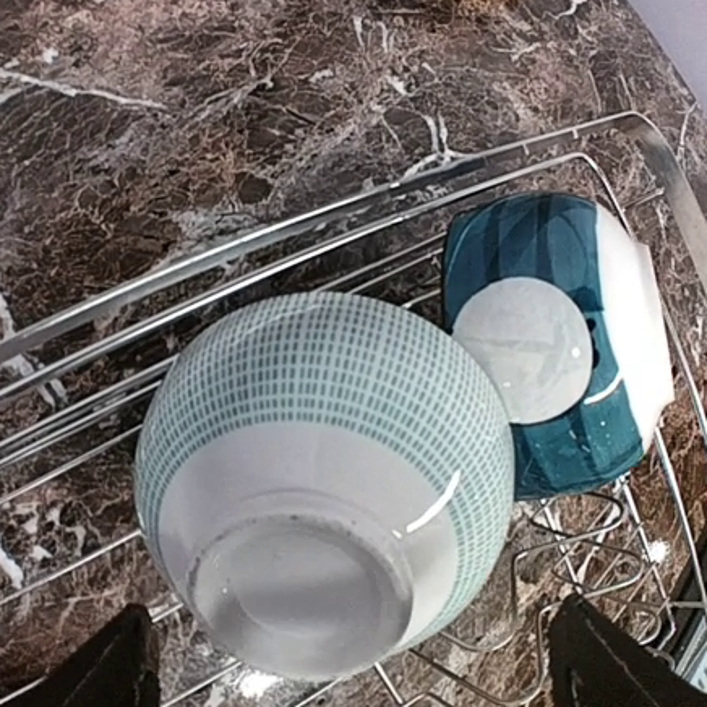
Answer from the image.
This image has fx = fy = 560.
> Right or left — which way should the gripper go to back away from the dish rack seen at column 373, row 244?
left
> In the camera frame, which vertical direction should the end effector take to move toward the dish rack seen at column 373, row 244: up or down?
up
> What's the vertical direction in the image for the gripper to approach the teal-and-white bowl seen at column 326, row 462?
up
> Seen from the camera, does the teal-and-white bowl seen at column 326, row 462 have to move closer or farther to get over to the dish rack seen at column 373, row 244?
farther
